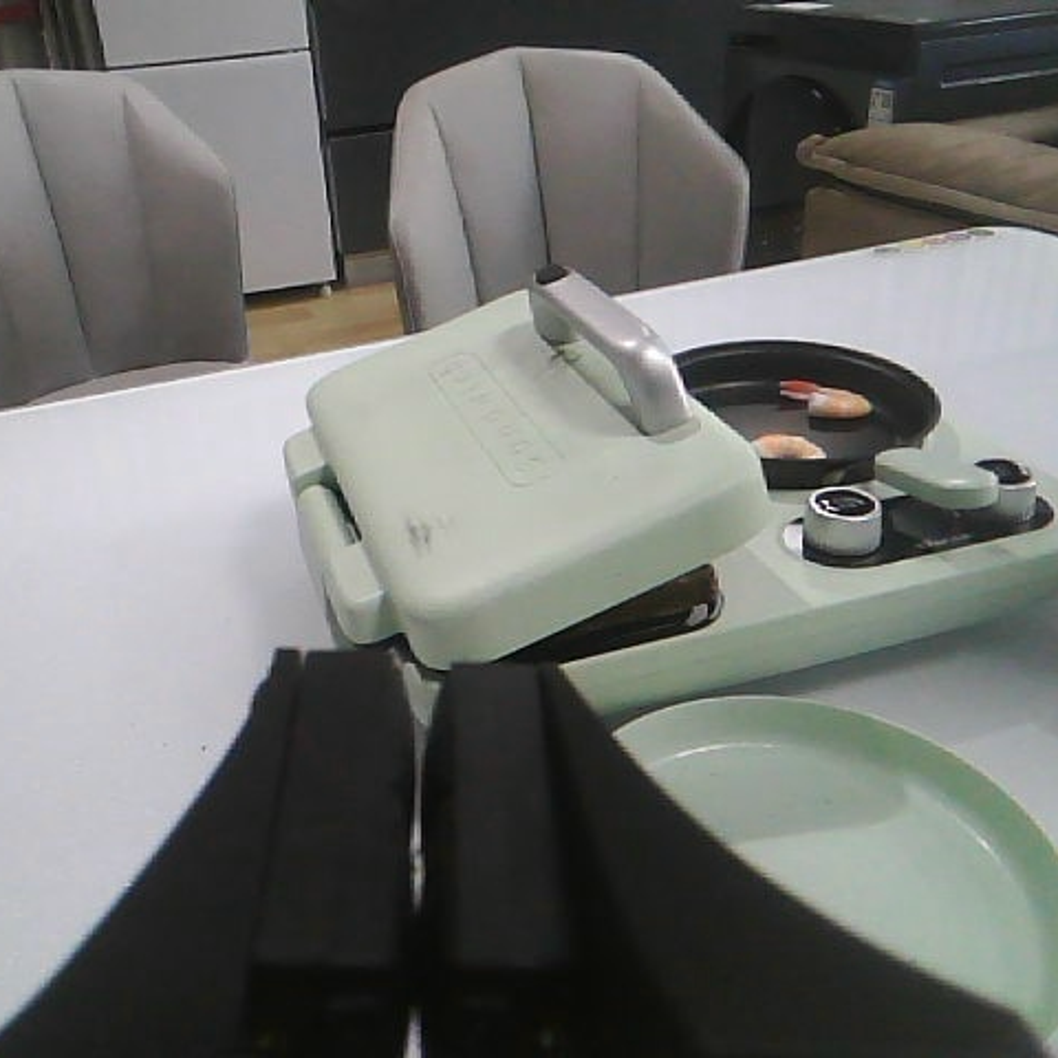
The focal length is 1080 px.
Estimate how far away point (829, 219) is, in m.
1.891
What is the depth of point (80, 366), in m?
1.738
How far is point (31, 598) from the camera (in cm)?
63.4
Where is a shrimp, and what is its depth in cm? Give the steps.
Pixel: (827, 402)
Endpoints: (781, 390), (869, 412)
Size in pixels = √((869 - 781)² + (412 - 390)²) = 91 px
True size ≈ 5.2 cm
Depth = focal length · true size / size in pixels = 1080 · 5.2 / 91 = 61.7 cm
